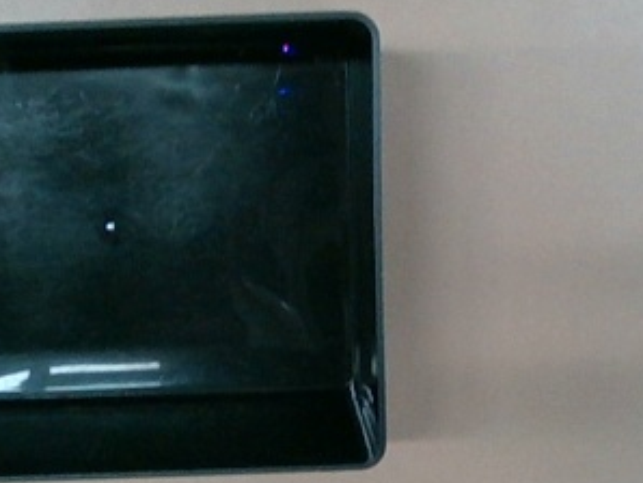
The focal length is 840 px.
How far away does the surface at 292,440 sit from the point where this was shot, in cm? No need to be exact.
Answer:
Approximately 46 centimetres
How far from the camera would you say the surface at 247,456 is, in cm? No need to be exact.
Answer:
Approximately 45 centimetres
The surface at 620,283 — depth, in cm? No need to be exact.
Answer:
Approximately 54 centimetres
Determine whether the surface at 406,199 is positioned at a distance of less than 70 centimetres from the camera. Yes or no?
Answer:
Yes
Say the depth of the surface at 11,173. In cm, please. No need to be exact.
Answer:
Approximately 50 centimetres
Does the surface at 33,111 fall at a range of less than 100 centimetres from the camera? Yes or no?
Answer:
Yes
